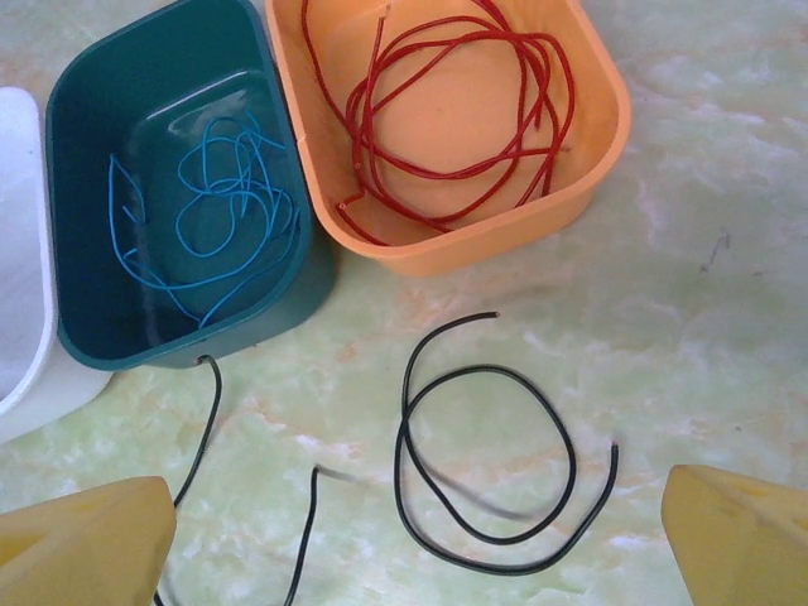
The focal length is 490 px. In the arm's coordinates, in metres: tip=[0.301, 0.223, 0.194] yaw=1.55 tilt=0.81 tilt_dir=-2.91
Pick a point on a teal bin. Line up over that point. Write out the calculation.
Teal bin: at (135, 100)
Spot straight below the gripper: (505, 482)
Offset right in the picture ≈ -0.252 m
Offset up in the picture ≈ 0.281 m
Picture right, in the arm's axes = (cos(yaw), sin(yaw)) = (cos(1.55), sin(1.55)) = (0.021, 1.000)
Picture up, in the arm's axes = (-sin(yaw), cos(yaw)) = (-1.000, 0.021)
Move = offset right · picture right + offset up · picture up = -0.252 · (0.021, 1.000) + 0.281 · (-1.000, 0.021) = (-0.286, -0.246) m
Target = tip + move = (0.301, 0.223) + (-0.286, -0.246) = (0.015, -0.023) m
Length of the move = √((-0.286)² + (-0.246)²) = 0.377 m
Lined up to begin with (within 0.02 m)? 0.377 ≥ 0.02, so no
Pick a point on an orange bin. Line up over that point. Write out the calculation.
Orange bin: at (450, 120)
Spot straight below the gripper: (505, 482)
Offset right in the picture ≈ -0.015 m
Offset up in the picture ≈ 0.225 m
Picture right, in the arm's axes = (cos(yaw), sin(yaw)) = (cos(1.55), sin(1.55)) = (0.021, 1.000)
Picture up, in the arm's axes = (-sin(yaw), cos(yaw)) = (-1.000, 0.021)
Move = offset right · picture right + offset up · picture up = -0.015 · (0.021, 1.000) + 0.225 · (-1.000, 0.021) = (-0.225, -0.010) m
Target = tip + move = (0.301, 0.223) + (-0.225, -0.010) = (0.076, 0.213) m
Length of the move = √((-0.225)² + (-0.010)²) = 0.225 m
Lined up to begin with (within 0.02 m)? 0.225 ≥ 0.02, so no
